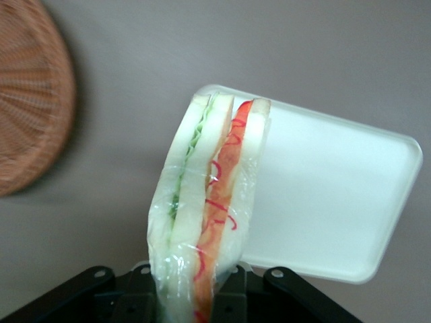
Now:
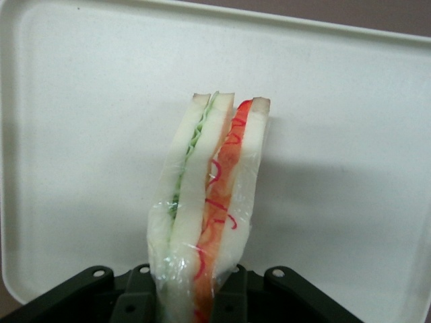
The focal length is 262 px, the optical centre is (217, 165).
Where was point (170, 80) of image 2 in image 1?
[270, 135]
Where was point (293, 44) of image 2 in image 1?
[332, 124]
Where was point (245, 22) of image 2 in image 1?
[311, 111]
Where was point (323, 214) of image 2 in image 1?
[334, 210]
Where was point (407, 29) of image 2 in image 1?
[384, 124]
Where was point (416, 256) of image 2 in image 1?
[375, 235]
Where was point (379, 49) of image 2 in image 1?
[371, 131]
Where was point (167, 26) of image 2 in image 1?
[273, 109]
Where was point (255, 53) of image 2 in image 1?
[314, 127]
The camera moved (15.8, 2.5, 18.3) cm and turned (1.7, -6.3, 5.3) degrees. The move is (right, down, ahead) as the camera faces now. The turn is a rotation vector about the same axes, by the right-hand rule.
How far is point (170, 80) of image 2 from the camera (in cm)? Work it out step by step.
Same point in image 1: (270, 135)
Lens distortion: small
Without the rotation = (270, 135) rotated by (-1.7, 6.3, -5.3) degrees = (298, 136)
Parallax in x = 298 - 170 = 128 px
Pixels from centre = 298 - 217 = 81 px
Depth = (focal length × move right - pixels from centre × move ahead) / parallax = (262 × 15.8 - 81 × 18.3) / 128 = (4139.6 - 1482.3) / 128 = 2657.3 / 128 = 20.8 cm
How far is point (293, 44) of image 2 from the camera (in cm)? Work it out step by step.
Same point in image 1: (332, 124)
Lens distortion: small
Without the rotation = (332, 124) rotated by (-1.7, 6.3, -5.3) degrees = (363, 118)
Parallax in y = 118 - 44 = 74 px
Pixels from centre = 118 - 165 = -47 px
Depth = (focal length × move down - pixels from centre × move ahead) / parallax = (262 × 2.5 - (-47) × 18.3) / 74 = (655 - (-860.1)) / 74 = 1515.1 / 74 = 20.5 cm
